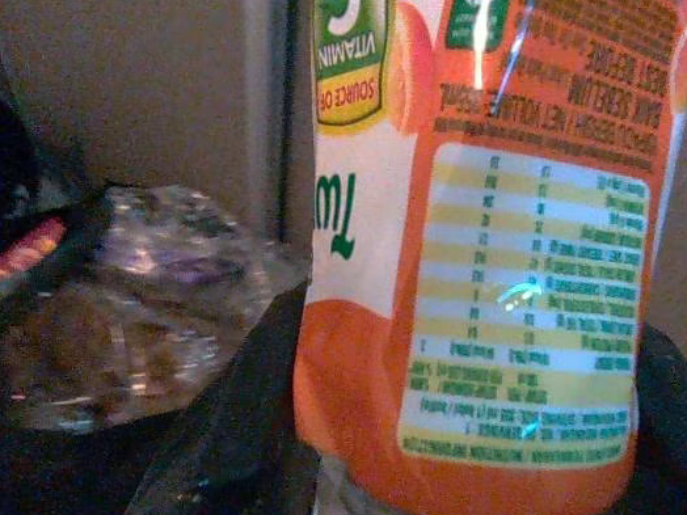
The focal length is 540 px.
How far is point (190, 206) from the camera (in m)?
0.550
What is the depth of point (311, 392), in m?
0.066
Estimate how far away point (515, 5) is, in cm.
5.5
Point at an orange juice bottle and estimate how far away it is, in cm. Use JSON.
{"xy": [504, 87], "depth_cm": 5.6}
